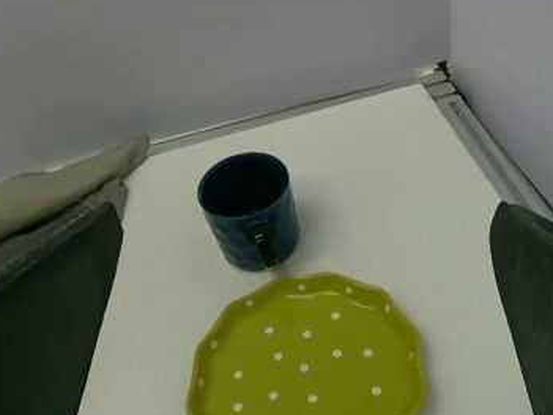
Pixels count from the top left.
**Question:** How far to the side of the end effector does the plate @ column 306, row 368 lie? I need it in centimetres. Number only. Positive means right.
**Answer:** +0.4

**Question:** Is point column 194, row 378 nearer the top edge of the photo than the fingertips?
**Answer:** no

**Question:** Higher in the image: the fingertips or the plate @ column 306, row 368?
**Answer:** the fingertips

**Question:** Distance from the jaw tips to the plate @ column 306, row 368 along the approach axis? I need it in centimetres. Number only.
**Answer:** 10.6

